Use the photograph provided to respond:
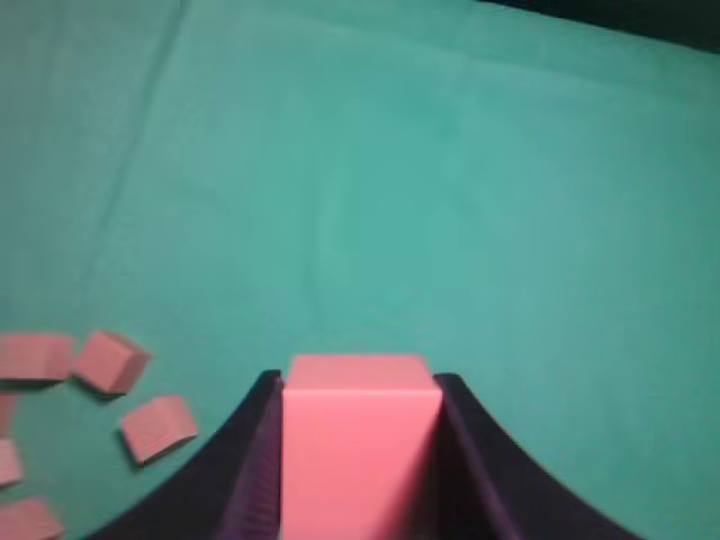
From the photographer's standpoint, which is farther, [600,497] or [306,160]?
[306,160]

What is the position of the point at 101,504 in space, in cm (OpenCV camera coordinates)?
(-16.7, 16.3, 35.6)

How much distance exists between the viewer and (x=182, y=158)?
413 millimetres

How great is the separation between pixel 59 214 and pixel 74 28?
0.159m

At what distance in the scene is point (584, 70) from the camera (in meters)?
0.399

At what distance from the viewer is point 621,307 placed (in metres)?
0.357

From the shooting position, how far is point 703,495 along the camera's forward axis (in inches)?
12.94

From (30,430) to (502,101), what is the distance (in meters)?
0.394

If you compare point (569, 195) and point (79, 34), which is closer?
point (569, 195)

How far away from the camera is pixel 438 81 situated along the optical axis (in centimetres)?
40.8

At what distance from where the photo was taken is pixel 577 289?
0.362 meters

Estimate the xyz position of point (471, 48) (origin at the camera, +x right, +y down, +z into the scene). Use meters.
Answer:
(0.081, -0.149, 0.411)

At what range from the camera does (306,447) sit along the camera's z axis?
104 millimetres

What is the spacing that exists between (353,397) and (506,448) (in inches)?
1.18

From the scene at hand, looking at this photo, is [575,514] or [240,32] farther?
[240,32]

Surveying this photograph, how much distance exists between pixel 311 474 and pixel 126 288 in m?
0.326

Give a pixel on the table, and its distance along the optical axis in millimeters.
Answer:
(473, 225), 379 millimeters

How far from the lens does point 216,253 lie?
39.2cm
